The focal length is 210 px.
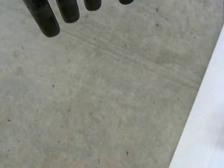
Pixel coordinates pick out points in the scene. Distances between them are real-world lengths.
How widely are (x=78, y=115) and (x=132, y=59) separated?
0.181m

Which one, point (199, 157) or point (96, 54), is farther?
point (96, 54)

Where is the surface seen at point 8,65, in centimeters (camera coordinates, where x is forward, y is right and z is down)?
(50.2, -23.9, -4.2)

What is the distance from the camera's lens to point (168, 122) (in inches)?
18.87

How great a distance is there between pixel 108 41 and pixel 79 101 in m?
0.159

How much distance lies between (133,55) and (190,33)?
0.152 meters

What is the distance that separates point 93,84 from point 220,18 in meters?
0.358

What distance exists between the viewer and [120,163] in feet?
1.556

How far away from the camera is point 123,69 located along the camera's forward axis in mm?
494

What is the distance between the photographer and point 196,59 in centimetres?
49.1

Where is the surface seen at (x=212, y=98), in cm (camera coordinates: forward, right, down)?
(38.0, 19.1, 2.8)

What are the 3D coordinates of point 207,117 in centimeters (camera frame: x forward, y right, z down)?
(36.9, 17.6, 6.3)

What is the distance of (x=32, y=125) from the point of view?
19.20 inches

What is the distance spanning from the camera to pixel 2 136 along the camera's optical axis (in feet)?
1.600

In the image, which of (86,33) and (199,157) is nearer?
(199,157)

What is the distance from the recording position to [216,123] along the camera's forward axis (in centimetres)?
32.7

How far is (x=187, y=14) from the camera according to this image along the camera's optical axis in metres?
0.502

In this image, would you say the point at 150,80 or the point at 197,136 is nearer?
the point at 197,136

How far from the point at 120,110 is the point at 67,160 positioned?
0.164 m

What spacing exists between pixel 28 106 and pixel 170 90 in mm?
328

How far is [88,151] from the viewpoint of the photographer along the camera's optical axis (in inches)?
18.84
